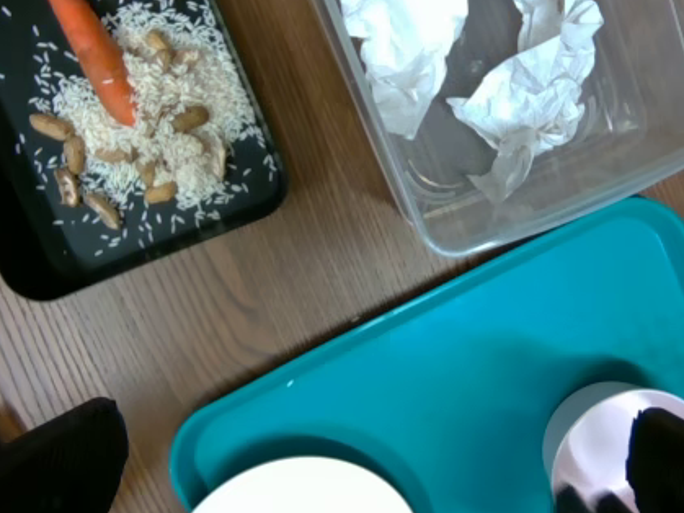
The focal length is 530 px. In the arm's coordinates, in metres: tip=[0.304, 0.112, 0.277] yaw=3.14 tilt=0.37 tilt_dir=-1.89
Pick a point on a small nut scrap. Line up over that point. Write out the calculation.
Small nut scrap: at (53, 126)
Spot straight below the gripper: (331, 246)
Error right in the image: about -0.180 m
Error up in the image: about 0.080 m
Image right, in the arm's axes = (cos(yaw), sin(yaw)) = (cos(3.14), sin(3.14)) = (-1.000, 0.002)
Image up, in the arm's axes = (-sin(yaw), cos(yaw)) = (-0.002, -1.000)
Move = error right * image right + error up * image up = -0.180 * (-1.000, 0.002) + 0.080 * (-0.002, -1.000) = (0.180, -0.080) m
Target = tip + move = (0.304, 0.112) + (0.180, -0.080) = (0.484, 0.032) m
Distance to move = sqrt(0.180^2 + (-0.080)^2) = 0.197 m
Already lined up (within 0.02 m)? 0.197 >= 0.02, so no
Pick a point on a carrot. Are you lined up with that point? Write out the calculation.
Carrot: at (100, 54)
Spot straight below the gripper: (331, 246)
Error right in the image: about -0.140 m
Error up in the image: about 0.122 m
Image right, in the arm's axes = (cos(yaw), sin(yaw)) = (cos(3.14), sin(3.14)) = (-1.000, 0.002)
Image up, in the arm's axes = (-sin(yaw), cos(yaw)) = (-0.002, -1.000)
Move = error right * image right + error up * image up = -0.140 * (-1.000, 0.002) + 0.122 * (-0.002, -1.000) = (0.140, -0.122) m
Target = tip + move = (0.304, 0.112) + (0.140, -0.122) = (0.444, -0.010) m
Distance to move = sqrt(0.140^2 + (-0.122)^2) = 0.186 m
Lined up (within 0.02 m)? 0.186 >= 0.02, so no
